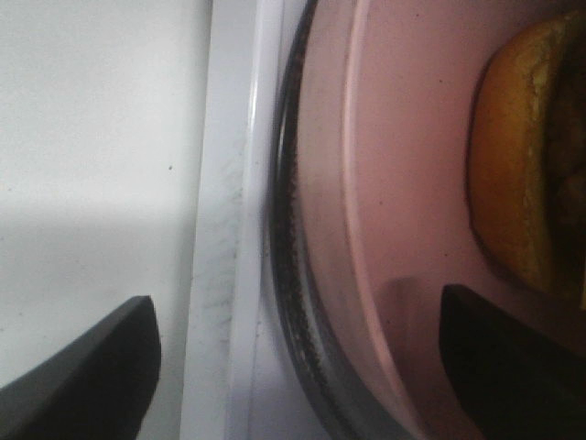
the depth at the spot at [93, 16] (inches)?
About 5.4 inches
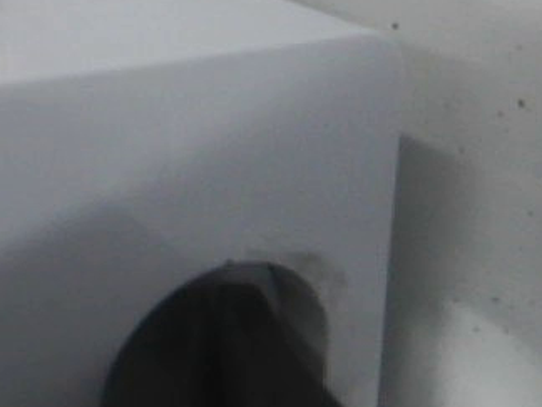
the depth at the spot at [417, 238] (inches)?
About 5.5 inches
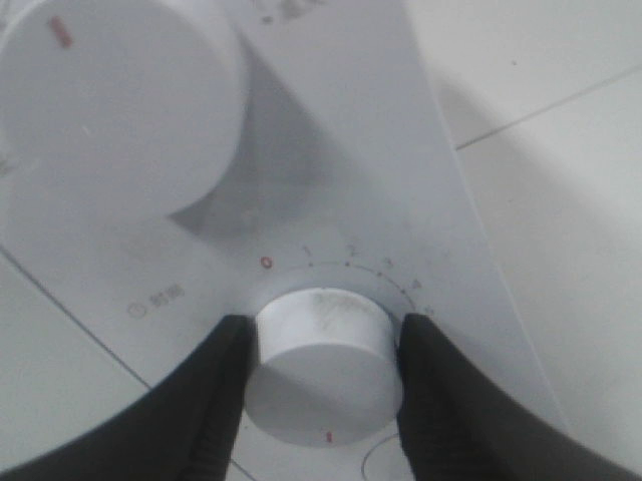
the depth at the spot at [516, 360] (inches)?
About 5.2 inches
